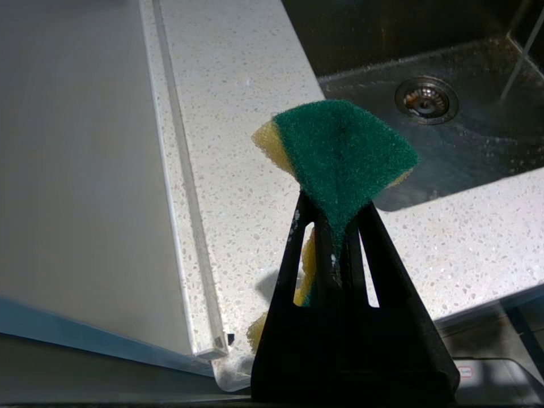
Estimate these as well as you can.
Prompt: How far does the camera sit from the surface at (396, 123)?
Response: approximately 65.1 centimeters

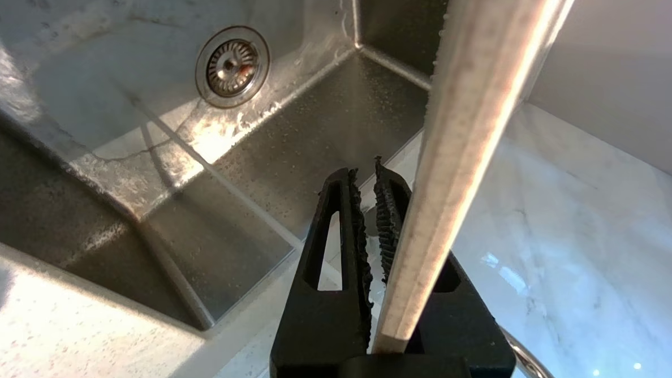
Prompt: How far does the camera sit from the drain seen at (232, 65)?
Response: approximately 49.1 centimeters

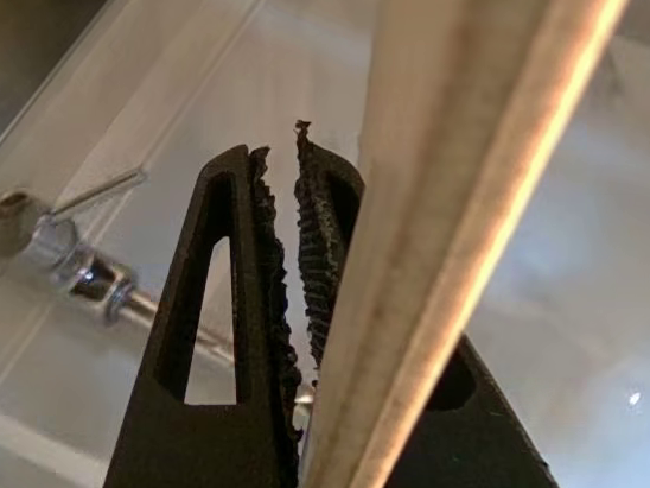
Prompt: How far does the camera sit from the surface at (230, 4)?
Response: approximately 67.5 centimeters

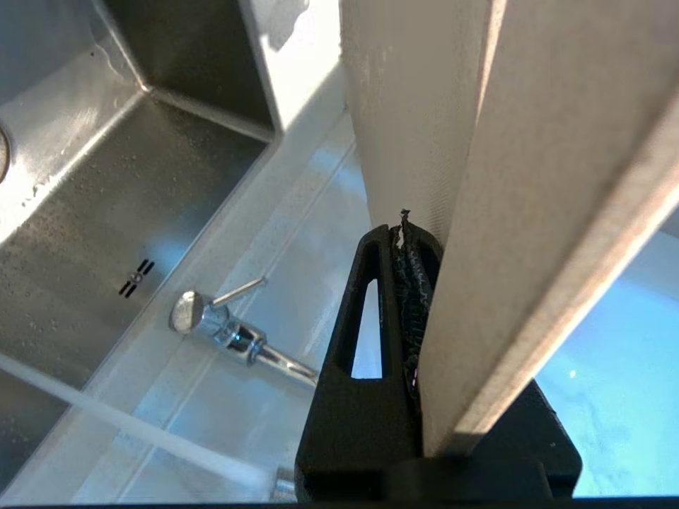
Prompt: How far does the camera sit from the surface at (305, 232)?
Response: approximately 66.8 centimeters

